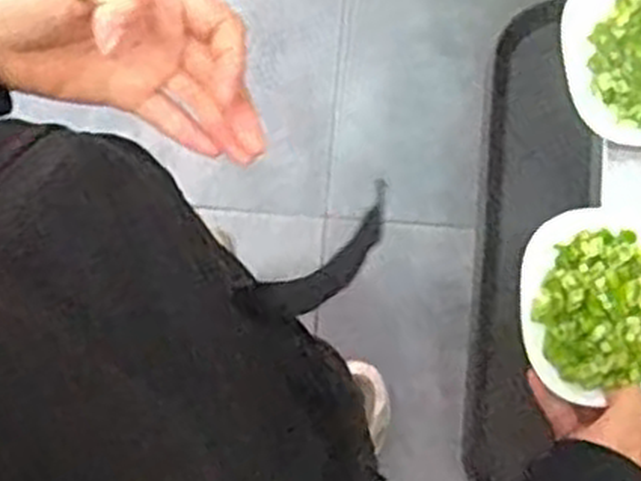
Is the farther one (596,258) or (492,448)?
(492,448)

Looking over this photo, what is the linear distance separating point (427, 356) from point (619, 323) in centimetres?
83.0

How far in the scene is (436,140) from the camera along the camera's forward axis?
4.652ft

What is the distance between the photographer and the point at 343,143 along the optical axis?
4.793 feet

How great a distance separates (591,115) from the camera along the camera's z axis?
0.629 metres

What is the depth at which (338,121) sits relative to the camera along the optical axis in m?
1.470

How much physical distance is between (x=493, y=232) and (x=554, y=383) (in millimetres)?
352

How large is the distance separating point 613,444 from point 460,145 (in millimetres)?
920

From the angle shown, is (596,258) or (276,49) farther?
(276,49)

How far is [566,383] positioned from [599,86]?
0.204 meters

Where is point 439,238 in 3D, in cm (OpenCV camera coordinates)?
(17.9, -0.2, 139.1)

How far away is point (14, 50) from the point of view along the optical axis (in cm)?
43.9

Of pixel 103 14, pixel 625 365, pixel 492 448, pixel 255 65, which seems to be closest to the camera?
pixel 103 14

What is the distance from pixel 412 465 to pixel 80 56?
102.4 cm

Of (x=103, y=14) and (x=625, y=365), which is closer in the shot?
(x=103, y=14)

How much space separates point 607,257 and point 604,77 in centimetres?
12.9

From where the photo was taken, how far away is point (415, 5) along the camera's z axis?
1475 millimetres

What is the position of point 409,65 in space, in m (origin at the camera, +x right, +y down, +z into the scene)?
(0.140, -0.274, 1.457)

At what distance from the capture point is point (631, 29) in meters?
0.619

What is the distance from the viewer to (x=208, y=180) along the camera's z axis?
1.395 m

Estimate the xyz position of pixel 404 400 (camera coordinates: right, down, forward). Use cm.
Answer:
(12.6, 23.6, 137.8)

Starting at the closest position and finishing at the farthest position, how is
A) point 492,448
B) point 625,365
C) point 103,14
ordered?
point 103,14 < point 625,365 < point 492,448

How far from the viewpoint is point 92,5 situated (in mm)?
420
